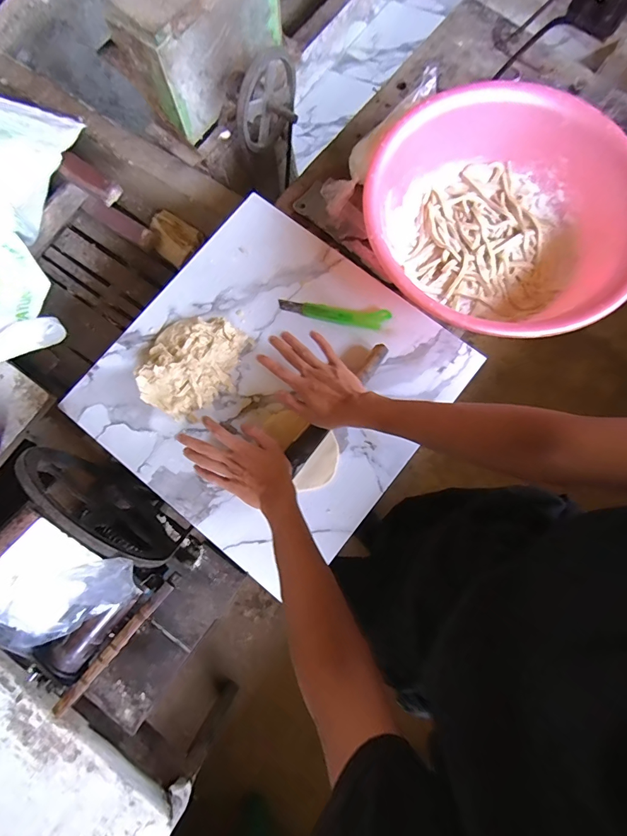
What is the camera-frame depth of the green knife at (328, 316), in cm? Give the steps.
Opposite edges: (279, 308), (391, 318)
Real size parallel to the image plane ≈ 18.6 cm
Size in pixels = √((391 − 279)² + (318 − 308)²) = 112 px
Focal length ≈ 400 px
Depth = focal length × real size ÷ size in pixels = 400 × 18.6 ÷ 112 = 66.4 cm
